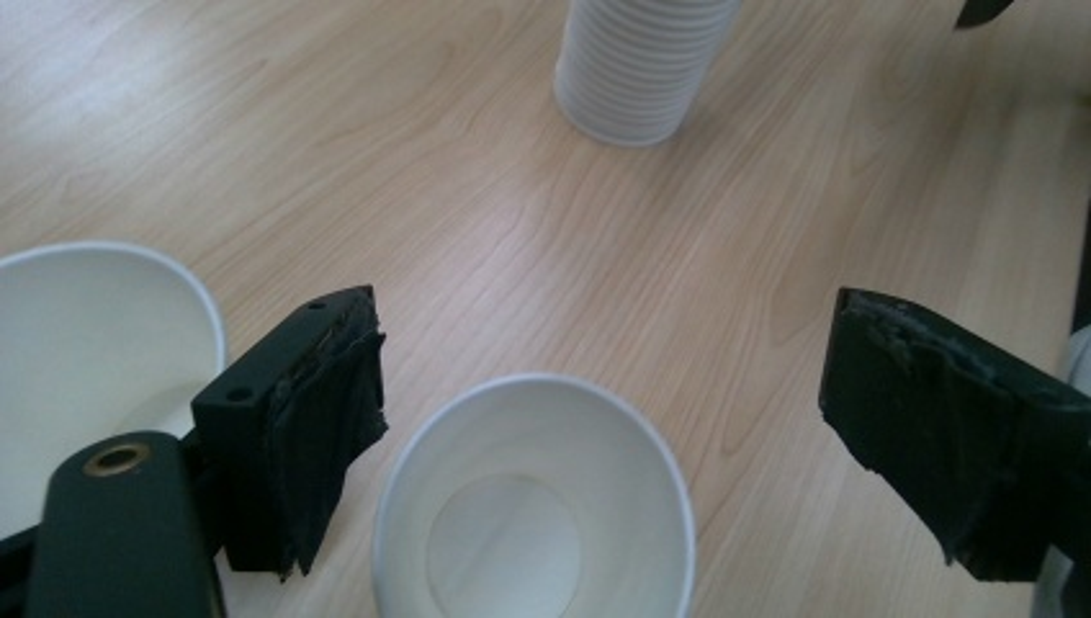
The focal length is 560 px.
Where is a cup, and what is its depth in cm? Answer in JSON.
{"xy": [639, 45], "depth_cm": 23.7}
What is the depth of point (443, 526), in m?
0.193
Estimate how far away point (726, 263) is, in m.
0.264
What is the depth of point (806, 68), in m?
0.343
